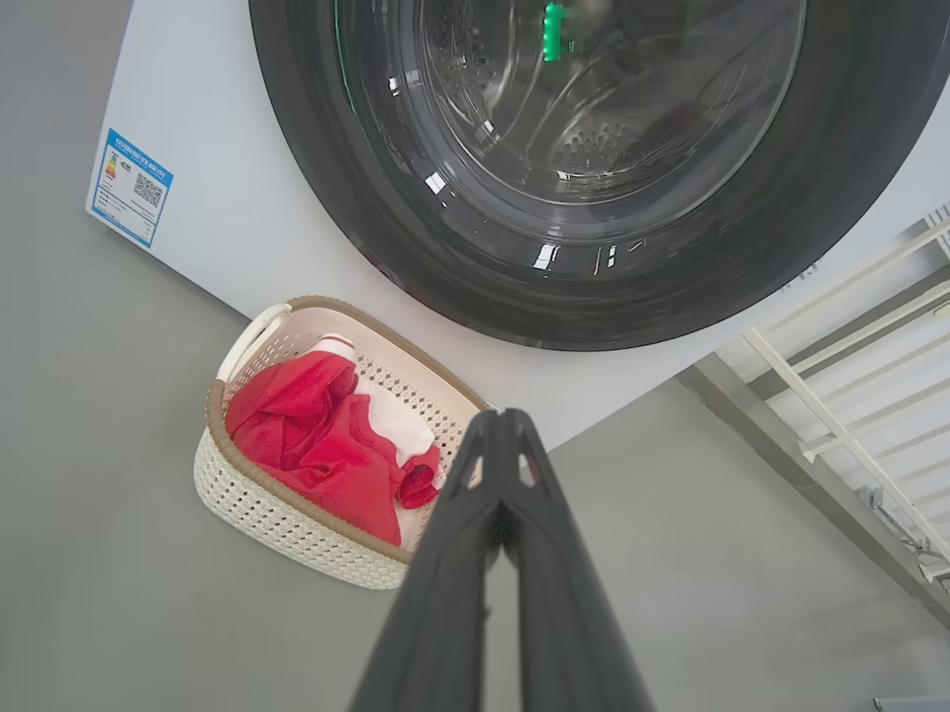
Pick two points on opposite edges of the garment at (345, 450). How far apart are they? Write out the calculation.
True size: about 17.6 cm
Edge pixels: (268, 368), (395, 502)
Size in pixels = sqrt((395 - 268)^2 + (502 - 368)^2) = 185 px
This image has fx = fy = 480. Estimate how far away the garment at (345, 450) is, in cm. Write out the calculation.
Depth = focal length * true size / size in pixels = 480 * 17.6 / 185 = 45.7 cm
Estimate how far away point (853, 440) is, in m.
1.639
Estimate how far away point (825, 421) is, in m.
1.628
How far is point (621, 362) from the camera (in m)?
0.530
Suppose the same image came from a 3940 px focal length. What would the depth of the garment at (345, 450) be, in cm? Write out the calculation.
Depth = focal length * true size / size in pixels = 3940 * 17.6 / 185 = 374.8 cm
